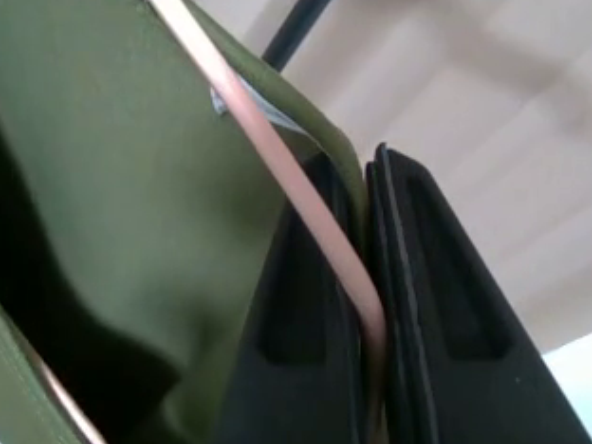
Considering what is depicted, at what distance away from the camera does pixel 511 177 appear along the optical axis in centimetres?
89.0

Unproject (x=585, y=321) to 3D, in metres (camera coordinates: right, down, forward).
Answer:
(0.524, 0.180, 1.099)

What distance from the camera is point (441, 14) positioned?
672 millimetres

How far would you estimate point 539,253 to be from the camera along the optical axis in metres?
1.003

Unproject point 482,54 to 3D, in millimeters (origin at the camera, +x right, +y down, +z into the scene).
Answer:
(222, -198, 712)

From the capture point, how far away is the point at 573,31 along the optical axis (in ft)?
2.207

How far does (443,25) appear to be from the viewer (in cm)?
68.4

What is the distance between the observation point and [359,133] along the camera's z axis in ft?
2.765

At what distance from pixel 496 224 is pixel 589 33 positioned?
373mm

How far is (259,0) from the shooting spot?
0.680 meters

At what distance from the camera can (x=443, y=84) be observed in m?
0.757

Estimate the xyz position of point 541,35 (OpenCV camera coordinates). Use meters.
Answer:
(0.281, -0.213, 0.682)

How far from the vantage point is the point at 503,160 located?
0.860 m
